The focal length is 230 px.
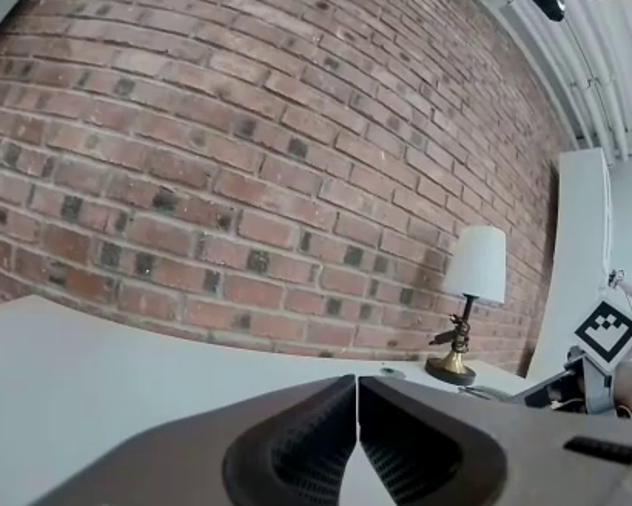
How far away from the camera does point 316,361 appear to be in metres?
0.441

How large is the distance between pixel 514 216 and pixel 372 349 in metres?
0.802

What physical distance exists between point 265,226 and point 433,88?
635mm

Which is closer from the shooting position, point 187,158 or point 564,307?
point 187,158

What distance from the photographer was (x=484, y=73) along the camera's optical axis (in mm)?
663

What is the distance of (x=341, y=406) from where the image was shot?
0.287ft

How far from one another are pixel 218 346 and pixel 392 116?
63.8cm

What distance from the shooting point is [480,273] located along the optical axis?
1.423 ft

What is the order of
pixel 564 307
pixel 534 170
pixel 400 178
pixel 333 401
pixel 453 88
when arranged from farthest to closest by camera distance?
pixel 534 170 → pixel 564 307 → pixel 453 88 → pixel 400 178 → pixel 333 401

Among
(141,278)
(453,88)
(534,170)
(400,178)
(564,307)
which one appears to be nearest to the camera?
(141,278)

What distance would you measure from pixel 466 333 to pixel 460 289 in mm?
130

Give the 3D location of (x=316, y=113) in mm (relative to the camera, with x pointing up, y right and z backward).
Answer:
(293, -5, -452)

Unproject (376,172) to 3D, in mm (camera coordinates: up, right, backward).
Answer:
(188, 136, -507)

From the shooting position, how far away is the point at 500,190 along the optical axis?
0.695 m

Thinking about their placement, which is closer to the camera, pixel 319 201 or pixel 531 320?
pixel 319 201

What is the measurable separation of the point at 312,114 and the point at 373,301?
1.414 feet

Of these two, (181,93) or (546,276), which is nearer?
(181,93)

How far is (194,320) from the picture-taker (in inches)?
15.48

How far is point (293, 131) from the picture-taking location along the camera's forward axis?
1.442 ft

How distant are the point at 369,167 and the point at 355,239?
16.9 centimetres

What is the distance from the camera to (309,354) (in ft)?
1.536

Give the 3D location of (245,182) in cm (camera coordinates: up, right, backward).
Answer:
(12.8, -12.9, -41.6)

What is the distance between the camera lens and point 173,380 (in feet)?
0.842
